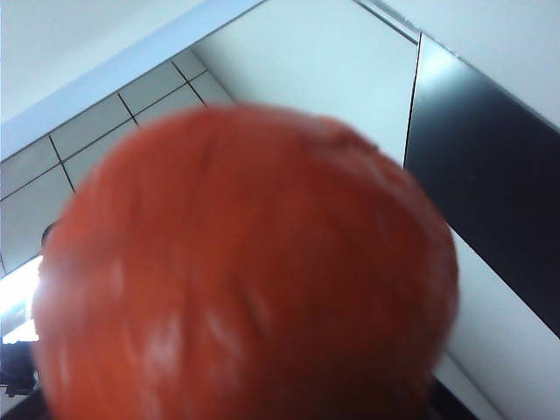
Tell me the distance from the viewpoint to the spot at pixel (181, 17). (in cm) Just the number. 19.7
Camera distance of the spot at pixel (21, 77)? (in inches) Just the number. 7.9
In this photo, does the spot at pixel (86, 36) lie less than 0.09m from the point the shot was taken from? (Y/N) N
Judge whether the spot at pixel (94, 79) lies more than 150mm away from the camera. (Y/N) Y
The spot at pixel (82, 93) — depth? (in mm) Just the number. 184
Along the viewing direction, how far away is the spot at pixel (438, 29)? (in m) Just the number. 0.165
